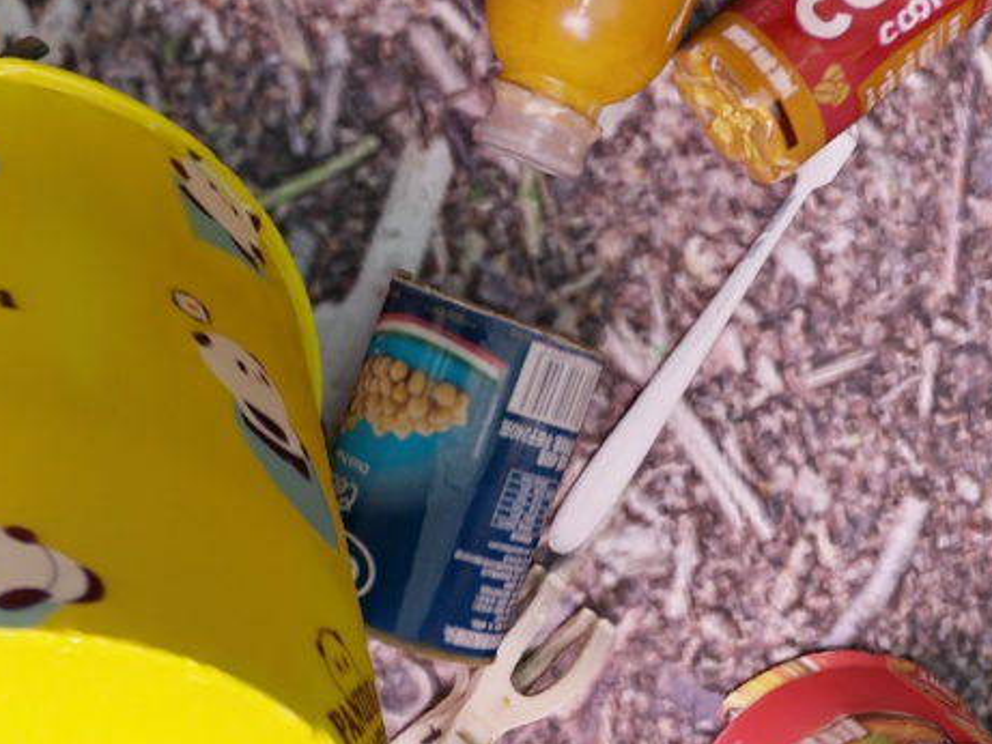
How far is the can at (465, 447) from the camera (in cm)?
64.2
